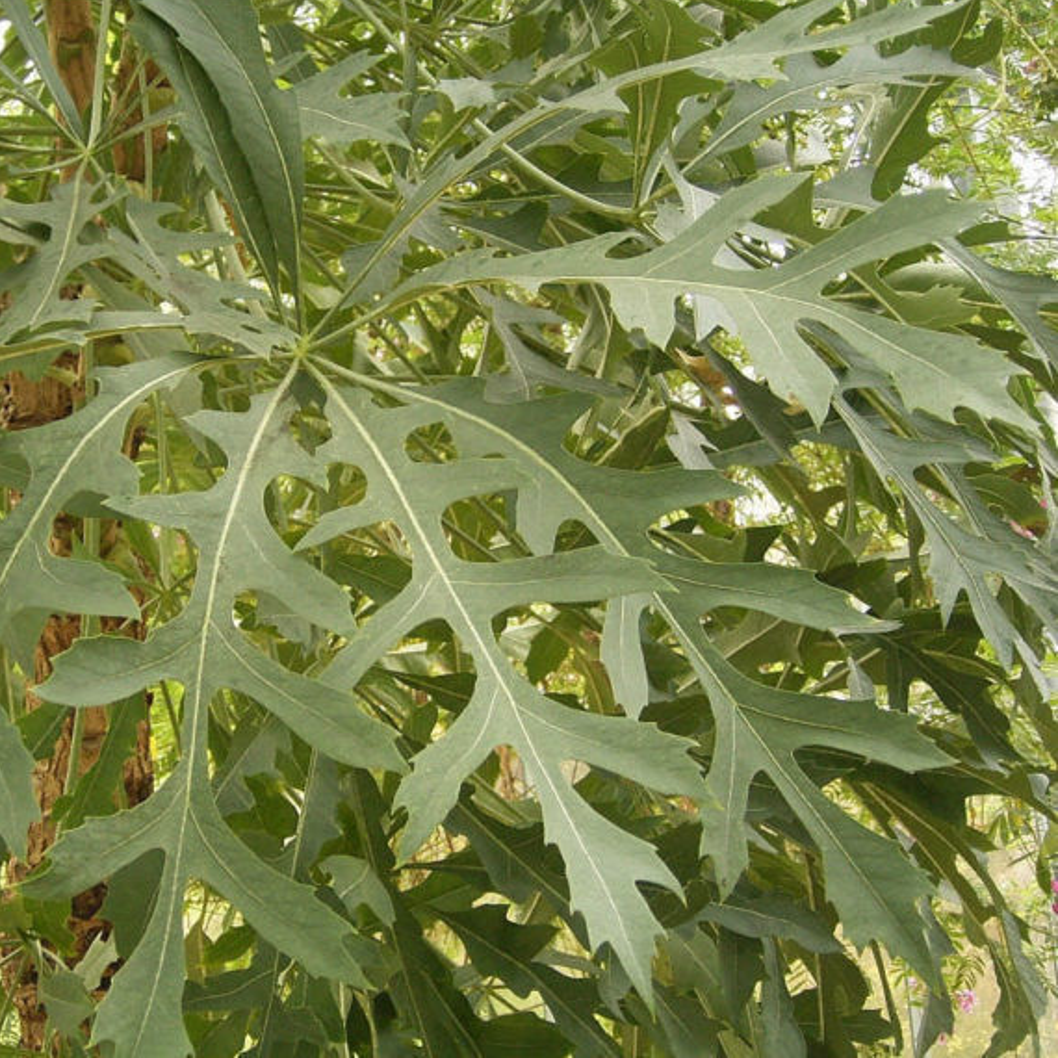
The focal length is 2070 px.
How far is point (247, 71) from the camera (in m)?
0.74
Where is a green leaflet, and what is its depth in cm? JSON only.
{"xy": [769, 296], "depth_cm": 71.7}
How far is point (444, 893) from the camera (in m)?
0.86
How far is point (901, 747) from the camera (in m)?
0.71
